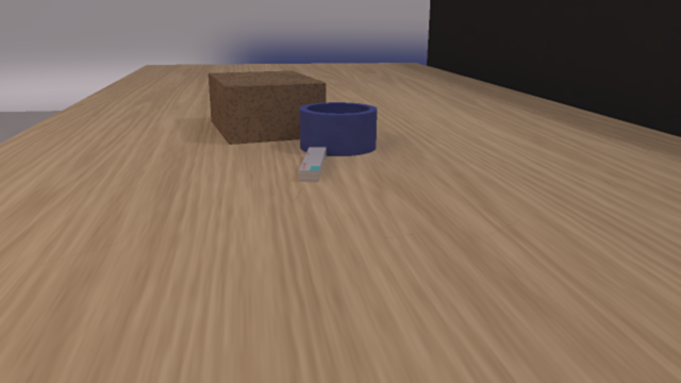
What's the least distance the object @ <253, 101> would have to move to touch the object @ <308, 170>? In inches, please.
3.6 inches
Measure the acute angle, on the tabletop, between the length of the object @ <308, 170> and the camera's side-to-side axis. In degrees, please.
87°
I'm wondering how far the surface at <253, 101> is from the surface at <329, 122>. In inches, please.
4.6 inches
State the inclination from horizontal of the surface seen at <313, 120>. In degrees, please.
90°
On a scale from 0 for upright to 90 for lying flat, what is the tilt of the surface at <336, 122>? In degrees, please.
0°
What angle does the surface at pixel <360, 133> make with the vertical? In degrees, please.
0°
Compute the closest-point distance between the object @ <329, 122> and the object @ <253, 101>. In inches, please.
0.4 inches
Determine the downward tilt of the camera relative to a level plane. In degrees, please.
18°
